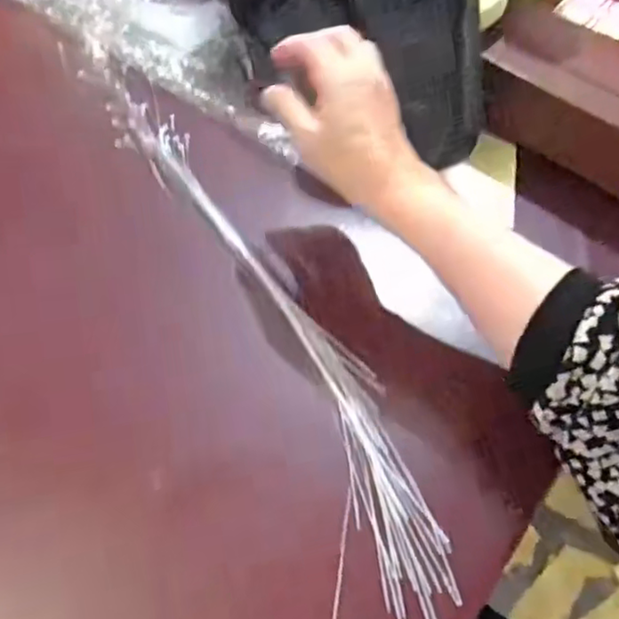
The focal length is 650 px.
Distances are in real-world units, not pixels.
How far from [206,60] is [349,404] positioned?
14.48 inches

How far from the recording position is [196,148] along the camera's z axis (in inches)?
21.73

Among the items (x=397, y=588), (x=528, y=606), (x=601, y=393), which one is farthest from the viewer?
(x=528, y=606)

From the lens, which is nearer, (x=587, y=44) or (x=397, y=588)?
(x=397, y=588)

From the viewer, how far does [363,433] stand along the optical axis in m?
0.417

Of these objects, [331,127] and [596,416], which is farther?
[331,127]

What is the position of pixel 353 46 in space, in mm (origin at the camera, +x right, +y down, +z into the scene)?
(29, -171, 407)

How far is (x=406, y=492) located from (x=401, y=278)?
0.223 m

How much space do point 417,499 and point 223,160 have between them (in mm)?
319

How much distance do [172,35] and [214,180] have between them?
6.98 inches

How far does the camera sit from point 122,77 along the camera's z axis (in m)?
0.591

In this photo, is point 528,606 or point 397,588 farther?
point 528,606

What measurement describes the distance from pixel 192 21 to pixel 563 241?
41.3 cm

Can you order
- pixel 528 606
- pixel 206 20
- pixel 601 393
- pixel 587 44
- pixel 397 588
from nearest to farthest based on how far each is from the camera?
pixel 601 393
pixel 397 588
pixel 587 44
pixel 206 20
pixel 528 606

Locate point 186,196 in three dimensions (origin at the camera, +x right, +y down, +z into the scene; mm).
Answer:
(-99, -92, 524)

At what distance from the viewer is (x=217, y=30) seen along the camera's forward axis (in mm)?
627

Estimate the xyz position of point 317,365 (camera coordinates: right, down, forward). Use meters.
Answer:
(0.006, 0.036, 0.441)

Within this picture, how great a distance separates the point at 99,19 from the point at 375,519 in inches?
20.99

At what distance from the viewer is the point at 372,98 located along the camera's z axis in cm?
38.6

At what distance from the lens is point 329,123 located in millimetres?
388

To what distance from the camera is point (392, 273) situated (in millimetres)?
577

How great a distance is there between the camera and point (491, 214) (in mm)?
530

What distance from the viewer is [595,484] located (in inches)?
14.24
